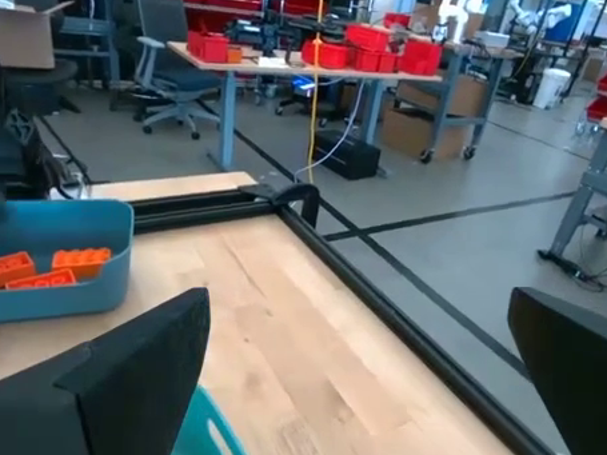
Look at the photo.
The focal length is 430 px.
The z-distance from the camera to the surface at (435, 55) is 3.1m.
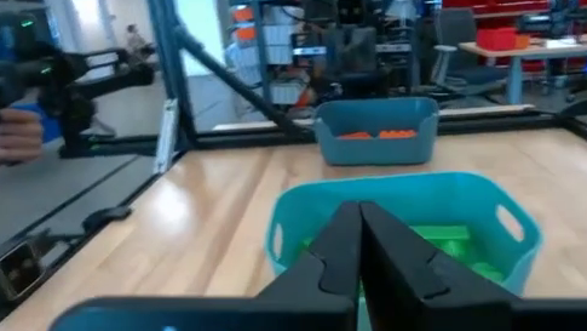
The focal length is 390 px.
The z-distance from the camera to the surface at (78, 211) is 0.6m.
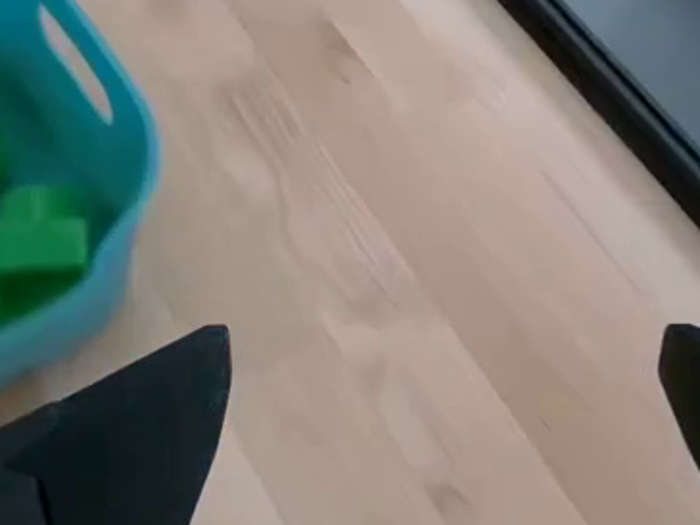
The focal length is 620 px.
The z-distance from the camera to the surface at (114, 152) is 0.2m.
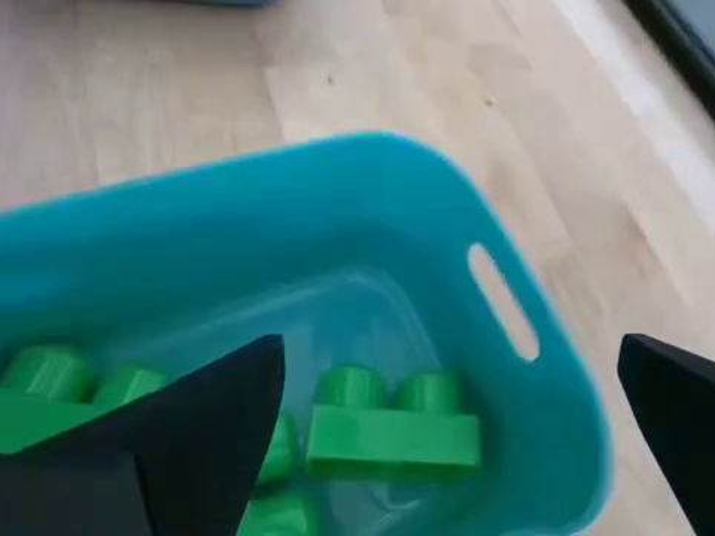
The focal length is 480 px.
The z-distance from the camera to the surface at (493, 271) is 0.2m.
